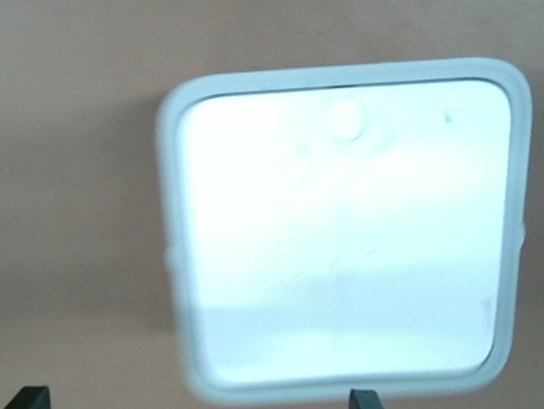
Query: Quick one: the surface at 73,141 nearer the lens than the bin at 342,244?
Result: no
